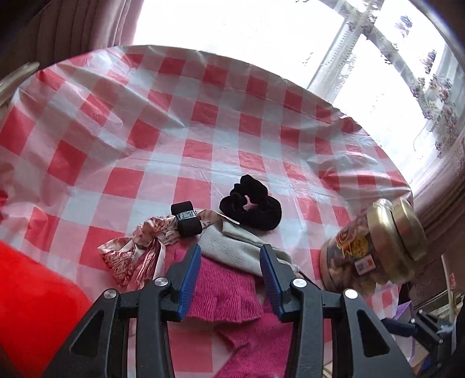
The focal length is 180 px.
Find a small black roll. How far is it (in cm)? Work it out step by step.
Pixel: (186, 218)
Edge pixels: (180, 202), (192, 236)
Apparent size = √((192 − 180)² + (236 − 202)²) = 36 px
True size ≈ 4.7 cm
Distance = focal length × true size / apparent size = 180 × 4.7 / 36 = 23.5 cm
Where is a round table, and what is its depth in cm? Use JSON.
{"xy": [203, 116], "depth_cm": 37.3}
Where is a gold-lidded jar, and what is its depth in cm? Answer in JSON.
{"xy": [375, 247], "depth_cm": 16.5}
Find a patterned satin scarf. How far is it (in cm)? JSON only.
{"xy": [139, 249], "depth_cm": 17.5}
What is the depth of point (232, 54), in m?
0.383
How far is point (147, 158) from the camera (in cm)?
28.5
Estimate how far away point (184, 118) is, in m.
0.358
